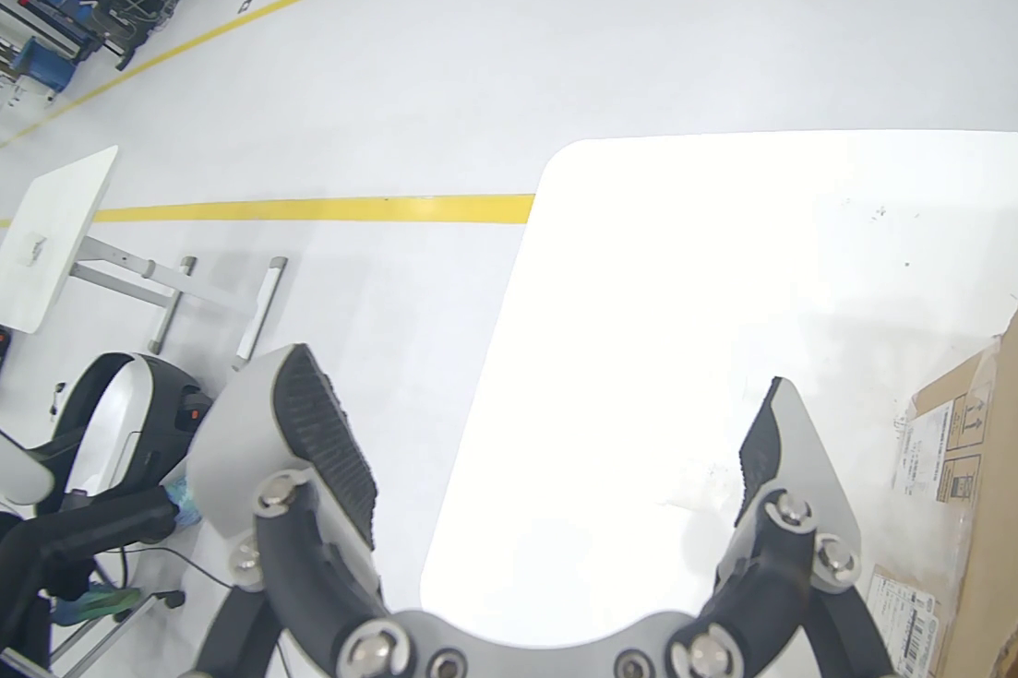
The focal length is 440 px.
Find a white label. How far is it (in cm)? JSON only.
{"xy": [924, 442], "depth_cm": 30.4}
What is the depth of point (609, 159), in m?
0.528
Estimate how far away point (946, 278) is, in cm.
36.2
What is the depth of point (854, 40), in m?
1.097
